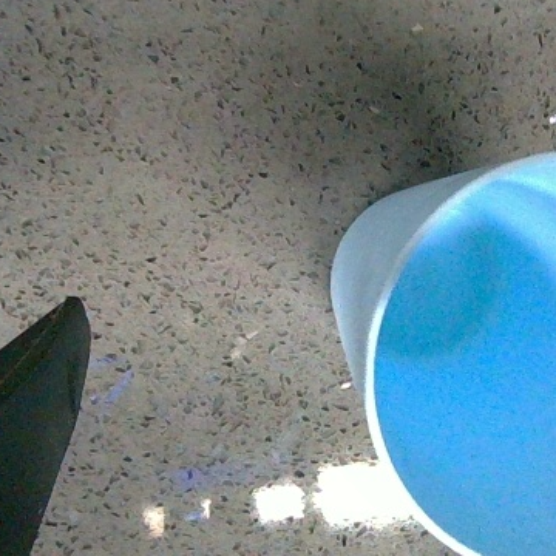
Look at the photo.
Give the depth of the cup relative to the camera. 19 cm.
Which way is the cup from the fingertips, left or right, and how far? 5 cm to the right.
